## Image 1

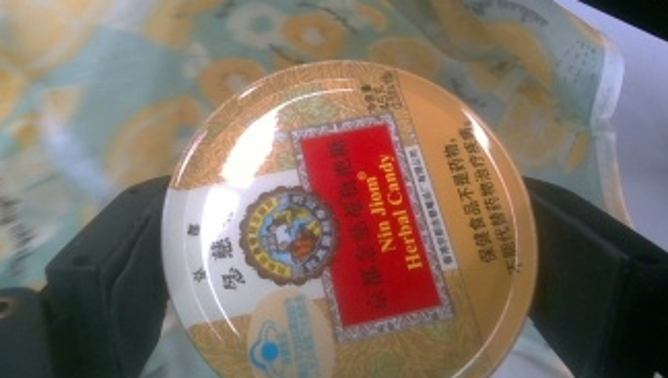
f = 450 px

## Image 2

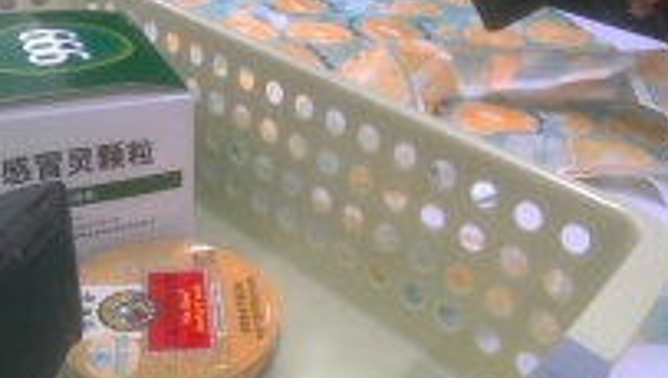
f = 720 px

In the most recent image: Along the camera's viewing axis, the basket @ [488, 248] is two hundred twenty-two millimetres out.
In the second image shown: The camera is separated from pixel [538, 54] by five hundred twenty-one millimetres.
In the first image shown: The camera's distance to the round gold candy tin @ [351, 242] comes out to sixty-nine millimetres.
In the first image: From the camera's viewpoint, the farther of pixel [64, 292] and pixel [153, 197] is pixel [153, 197].
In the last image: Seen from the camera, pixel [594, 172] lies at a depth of three hundred eighty-one millimetres.
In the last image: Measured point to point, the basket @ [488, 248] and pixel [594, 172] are one hundred eighty-five millimetres apart.
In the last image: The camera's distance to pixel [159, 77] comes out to two hundred thirty-six millimetres.
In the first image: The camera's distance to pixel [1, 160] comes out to two hundred twenty millimetres.
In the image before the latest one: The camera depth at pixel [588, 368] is seventy-six millimetres.
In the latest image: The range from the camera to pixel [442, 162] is two hundred thirty millimetres.
